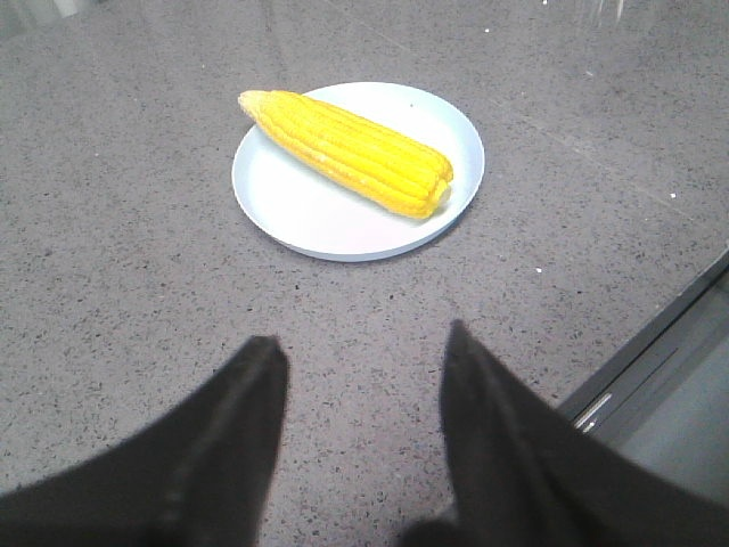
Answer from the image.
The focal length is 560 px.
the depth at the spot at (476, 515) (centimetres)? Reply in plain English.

From where the picture was taken, the spot at (476, 515) is about 9.4 cm away.

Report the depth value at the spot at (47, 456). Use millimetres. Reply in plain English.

From the viewpoint of this photo, the spot at (47, 456) is 304 mm away.

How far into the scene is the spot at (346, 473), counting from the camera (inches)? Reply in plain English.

The spot at (346, 473) has a depth from the camera of 11.2 in.

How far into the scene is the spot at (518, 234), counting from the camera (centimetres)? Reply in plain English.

The range from the camera to the spot at (518, 234) is 37.1 cm.

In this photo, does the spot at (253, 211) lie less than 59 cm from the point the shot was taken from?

yes

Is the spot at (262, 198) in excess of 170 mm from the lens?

yes

